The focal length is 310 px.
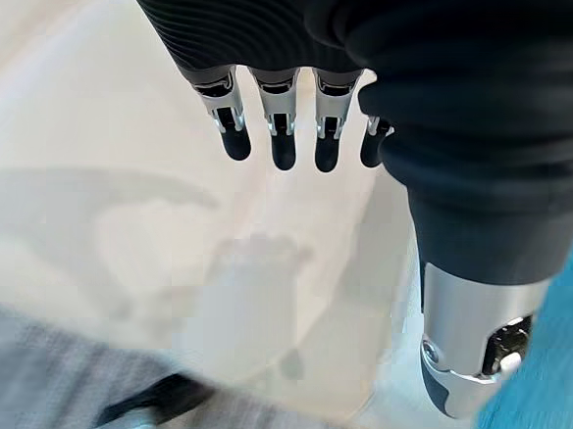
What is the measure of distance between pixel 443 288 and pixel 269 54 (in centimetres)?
7.5

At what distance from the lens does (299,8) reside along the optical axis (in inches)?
2.63

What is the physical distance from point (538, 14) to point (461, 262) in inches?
1.60

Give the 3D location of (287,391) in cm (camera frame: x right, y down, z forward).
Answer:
(0.1, 13.5, 23.2)

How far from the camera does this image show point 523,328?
61 millimetres

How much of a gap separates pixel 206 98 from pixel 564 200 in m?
0.125

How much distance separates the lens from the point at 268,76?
4.98 inches

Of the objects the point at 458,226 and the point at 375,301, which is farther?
the point at 375,301

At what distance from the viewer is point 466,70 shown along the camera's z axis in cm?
4.5

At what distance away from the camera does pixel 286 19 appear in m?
0.074

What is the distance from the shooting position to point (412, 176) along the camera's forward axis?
60 mm

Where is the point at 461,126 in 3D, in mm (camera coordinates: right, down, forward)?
(28, -14, 49)

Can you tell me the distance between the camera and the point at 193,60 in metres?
0.092

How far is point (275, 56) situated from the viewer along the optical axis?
8.9cm

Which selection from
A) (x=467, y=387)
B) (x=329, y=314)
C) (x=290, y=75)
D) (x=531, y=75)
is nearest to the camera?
(x=531, y=75)

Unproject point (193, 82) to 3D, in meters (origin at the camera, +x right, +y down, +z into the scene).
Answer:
(-0.034, -0.048, 0.117)

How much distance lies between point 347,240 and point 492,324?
205mm

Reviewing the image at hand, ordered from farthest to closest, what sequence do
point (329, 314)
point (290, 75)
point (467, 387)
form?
point (329, 314) > point (290, 75) > point (467, 387)

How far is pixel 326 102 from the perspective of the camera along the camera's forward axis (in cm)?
14.0

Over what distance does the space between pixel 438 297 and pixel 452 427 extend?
23.5 centimetres

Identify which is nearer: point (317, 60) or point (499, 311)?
point (499, 311)

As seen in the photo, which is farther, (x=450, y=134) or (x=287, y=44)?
(x=287, y=44)

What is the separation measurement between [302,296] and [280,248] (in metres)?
0.042
